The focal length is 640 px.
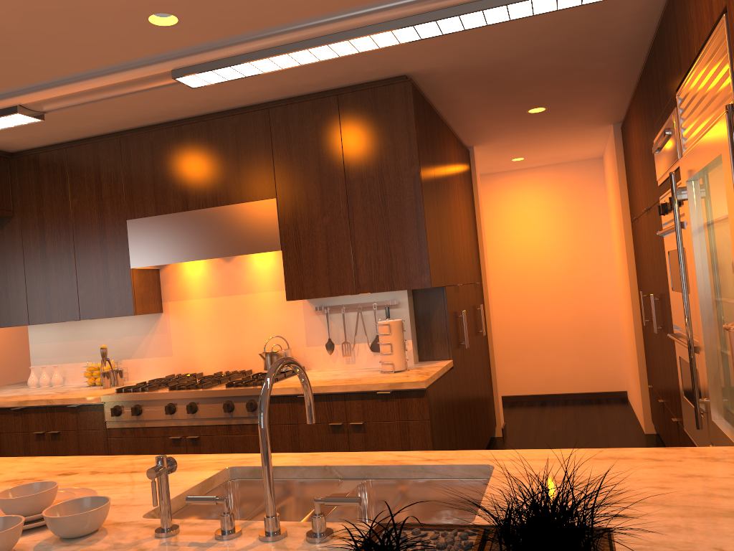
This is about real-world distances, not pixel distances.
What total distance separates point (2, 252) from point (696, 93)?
4.35 m

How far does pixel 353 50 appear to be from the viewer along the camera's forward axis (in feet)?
3.92

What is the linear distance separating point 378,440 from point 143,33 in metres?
2.22

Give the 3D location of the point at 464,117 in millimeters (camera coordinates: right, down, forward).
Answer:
(718, -1160, 4664)

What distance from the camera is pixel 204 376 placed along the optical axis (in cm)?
405

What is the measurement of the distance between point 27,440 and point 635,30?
423 centimetres

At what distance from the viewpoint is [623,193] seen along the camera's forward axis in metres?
5.31

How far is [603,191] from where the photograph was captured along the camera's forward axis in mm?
6859

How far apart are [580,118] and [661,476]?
4135mm

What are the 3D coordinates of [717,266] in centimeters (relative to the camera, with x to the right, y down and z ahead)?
(133, -3, 241)

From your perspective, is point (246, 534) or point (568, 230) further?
point (568, 230)

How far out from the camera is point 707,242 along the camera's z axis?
99.8 inches

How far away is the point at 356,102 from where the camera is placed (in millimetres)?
3664

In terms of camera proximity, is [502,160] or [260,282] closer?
[260,282]

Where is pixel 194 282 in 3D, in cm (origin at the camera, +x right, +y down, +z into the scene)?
(-118, 5, 434)

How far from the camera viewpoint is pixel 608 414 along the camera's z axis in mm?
6106

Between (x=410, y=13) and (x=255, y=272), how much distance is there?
3249 millimetres

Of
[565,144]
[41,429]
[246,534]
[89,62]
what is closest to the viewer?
[246,534]

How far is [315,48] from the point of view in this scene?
1194mm

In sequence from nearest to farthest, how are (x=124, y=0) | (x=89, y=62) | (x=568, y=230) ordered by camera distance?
(x=124, y=0) → (x=89, y=62) → (x=568, y=230)

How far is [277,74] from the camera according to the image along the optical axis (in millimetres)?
3418

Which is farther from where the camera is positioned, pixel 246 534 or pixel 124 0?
pixel 124 0

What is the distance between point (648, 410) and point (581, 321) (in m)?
1.78
